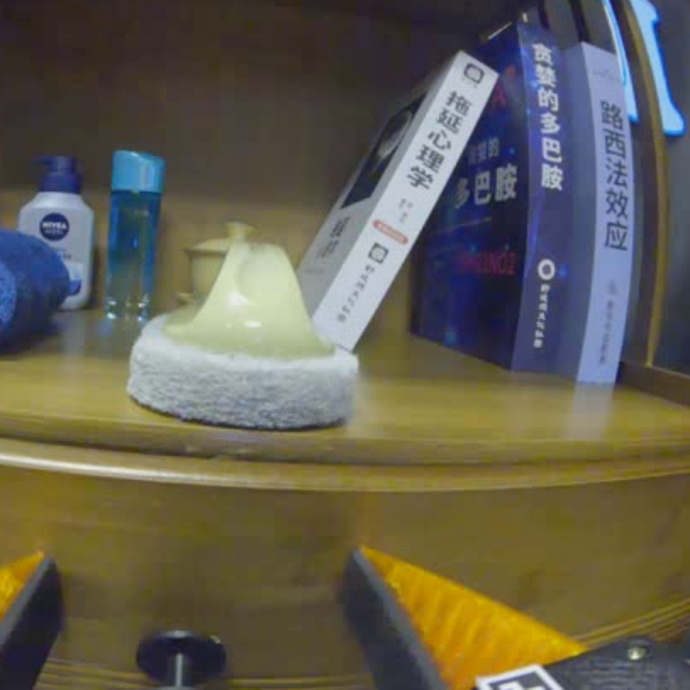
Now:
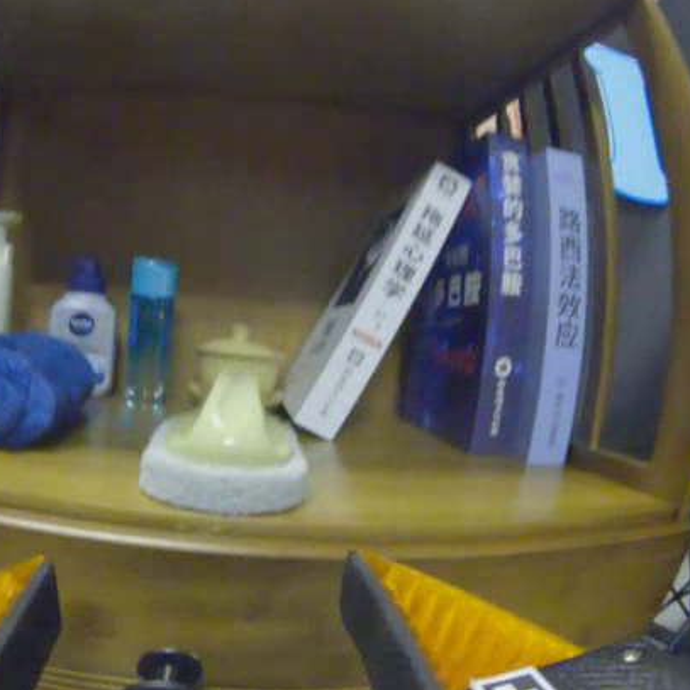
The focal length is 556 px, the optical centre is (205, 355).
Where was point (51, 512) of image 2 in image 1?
[13, 437]
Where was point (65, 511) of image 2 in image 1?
[31, 434]
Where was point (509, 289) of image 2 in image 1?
[550, 182]
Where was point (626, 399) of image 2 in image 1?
[677, 314]
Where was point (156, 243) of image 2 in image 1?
[140, 141]
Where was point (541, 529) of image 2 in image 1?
[628, 453]
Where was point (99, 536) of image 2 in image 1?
[77, 468]
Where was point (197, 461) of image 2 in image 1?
[213, 351]
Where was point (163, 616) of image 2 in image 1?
[164, 580]
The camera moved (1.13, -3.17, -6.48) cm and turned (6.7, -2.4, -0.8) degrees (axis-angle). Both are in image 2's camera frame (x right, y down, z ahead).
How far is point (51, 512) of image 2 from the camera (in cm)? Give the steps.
Match in image 1: (13, 437)
Lens distortion: too large to triangulate
Depth by eye ≈ 21.5 cm
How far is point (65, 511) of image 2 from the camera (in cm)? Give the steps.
Match in image 1: (31, 434)
Lens distortion: too large to triangulate
Depth by eye ≈ 21.4 cm
